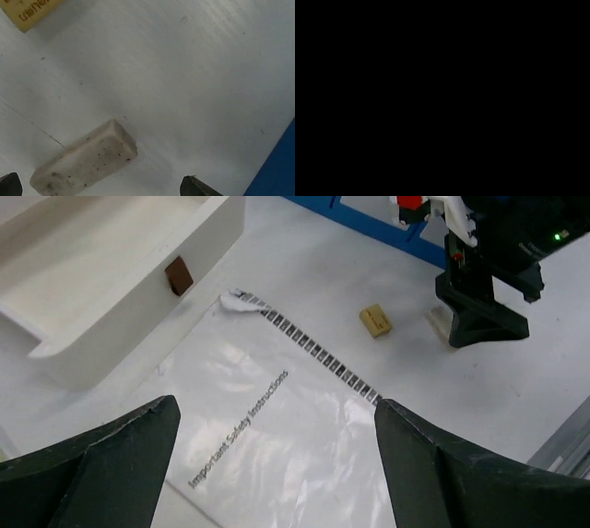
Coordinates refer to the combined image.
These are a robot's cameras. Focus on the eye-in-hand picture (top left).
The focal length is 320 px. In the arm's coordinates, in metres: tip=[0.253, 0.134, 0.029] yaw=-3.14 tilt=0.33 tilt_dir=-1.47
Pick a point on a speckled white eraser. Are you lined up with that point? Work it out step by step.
Speckled white eraser: pixel (85, 162)
Where the gripper would land: (100, 171)
Error right in the image ≈ -0.008 m
Error up in the image ≈ 0.005 m
Image right, in the arm's axes = (cos(yaw), sin(yaw)) = (cos(-3.14), sin(-3.14)) = (-1.000, -0.002)
Image up, in the arm's axes = (-sin(yaw), cos(yaw)) = (0.002, -1.000)
Move = error right × image right + error up × image up = -0.008 × (-1.000, -0.002) + 0.005 × (0.002, -1.000) = (0.008, -0.005) m
New position = tip + move = (0.253, 0.134) + (0.008, -0.005) = (0.261, 0.129) m
Length of the move = √(0.008² + (-0.005)²) = 0.009 m
Lined up (within 0.02 m)? 0.009 < 0.02, so yes
